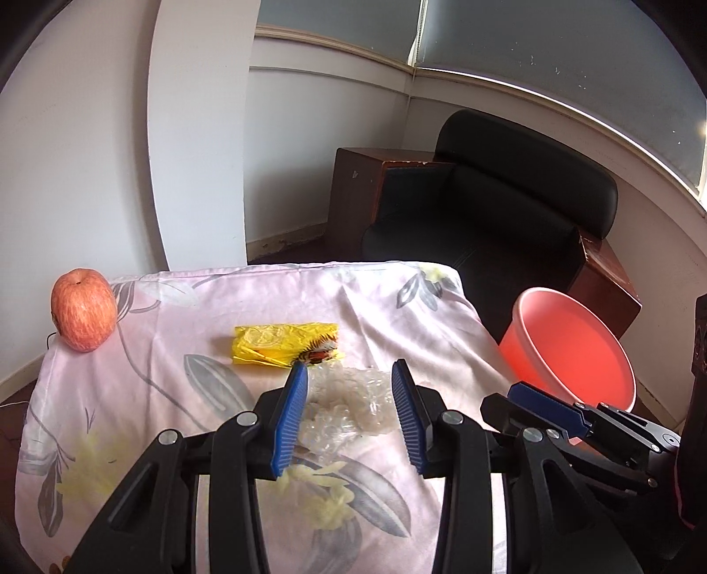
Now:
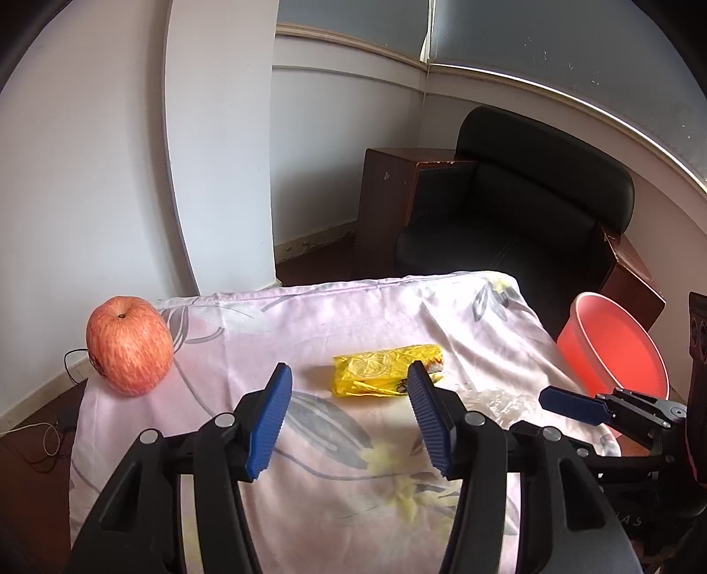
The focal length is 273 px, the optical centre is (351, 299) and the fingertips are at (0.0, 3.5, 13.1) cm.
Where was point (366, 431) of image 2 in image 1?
[253, 396]
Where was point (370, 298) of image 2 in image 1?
[289, 280]
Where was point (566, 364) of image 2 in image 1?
[500, 358]
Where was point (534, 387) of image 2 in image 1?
[452, 379]
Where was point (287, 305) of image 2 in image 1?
[214, 284]
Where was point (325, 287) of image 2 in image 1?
[248, 268]
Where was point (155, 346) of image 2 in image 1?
[99, 309]
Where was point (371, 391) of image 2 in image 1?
[260, 359]
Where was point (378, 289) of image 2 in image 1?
[298, 272]
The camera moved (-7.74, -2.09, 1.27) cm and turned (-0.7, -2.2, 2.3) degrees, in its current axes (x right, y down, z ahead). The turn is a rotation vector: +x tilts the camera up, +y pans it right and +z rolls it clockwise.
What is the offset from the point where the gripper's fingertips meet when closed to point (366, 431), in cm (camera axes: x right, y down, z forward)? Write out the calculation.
Same point in image 1: (253, 396)
Lens distortion: too large to triangulate
Estimated depth ≈ 18.8 cm
Right of the camera ≈ 1.1 cm
Down from the camera ≈ 9.9 cm
Offset = (right, down, depth) - fingertips = (1.1, 9.9, 18.8) - (0.0, 3.5, 13.1) = (1.1, 6.4, 5.7) cm
If I closed now, would that point be between the fingertips? no
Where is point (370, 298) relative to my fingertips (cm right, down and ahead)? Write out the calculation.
Same point in image 1: (289, 280)
Lens distortion: small
Without the rotation = (289, 280) rotated by (0.7, 2.2, -2.3) degrees = (299, 279)
Shift in x = 299 - 370 = -71 px
Pixels from centre = 299 - 351 = -52 px
Depth = (focal length * move right - pixels from centre * move ahead) / shift = (273 * (-7.74) - (-52) * 1.27) / (-71) = (-2113.02 - (-66.04)) / (-71) = -2046.98 / (-71) = 28.8 cm
Right of the camera = (x - centre x) * depth / focal length = (370 - 351) * 28.8 / 273 = 2.0 cm
Down from the camera = (y - centre y) * depth / focal length = (298 - 299) * 28.8 / 273 = -0.1 cm
Offset = (right, down, depth) - fingertips = (2.0, -0.1, 28.8) - (0.0, 3.5, 13.1) = (2.0, -3.6, 15.7) cm
If I closed now, would that point be between the fingertips? no
